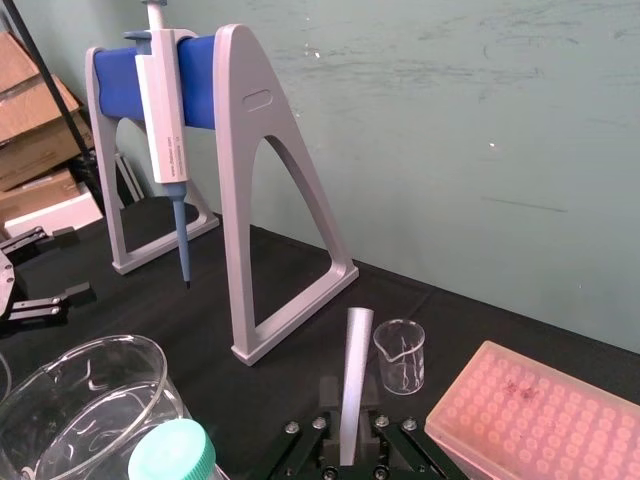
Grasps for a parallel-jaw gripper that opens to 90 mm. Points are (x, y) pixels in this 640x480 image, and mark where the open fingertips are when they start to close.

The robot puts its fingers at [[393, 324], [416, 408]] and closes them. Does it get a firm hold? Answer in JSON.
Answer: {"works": true}

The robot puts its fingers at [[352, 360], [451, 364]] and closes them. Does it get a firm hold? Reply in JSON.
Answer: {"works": true}

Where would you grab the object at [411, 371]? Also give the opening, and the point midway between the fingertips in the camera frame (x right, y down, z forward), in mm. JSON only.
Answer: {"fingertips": [[363, 364], [439, 361]], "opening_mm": 61, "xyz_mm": [62, 95, 319]}

